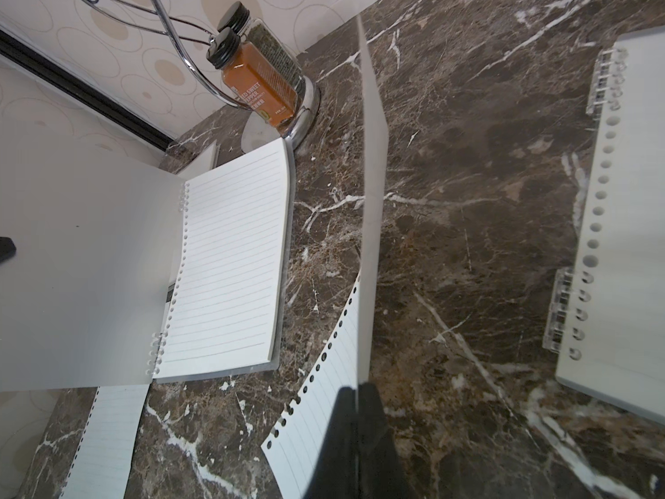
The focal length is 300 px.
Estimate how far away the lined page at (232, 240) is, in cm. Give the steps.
True span ≈ 25.9 cm
Opposite edges: (211, 372), (247, 154)
Span in the image = √((247 − 211)² + (372 − 154)²) = 221 px
Distance from the camera = focal length × true span / span in the image = 300 × 25.9 / 221 = 35.2 cm
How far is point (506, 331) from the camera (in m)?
0.18
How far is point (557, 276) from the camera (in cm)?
17.3
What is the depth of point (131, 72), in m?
0.65
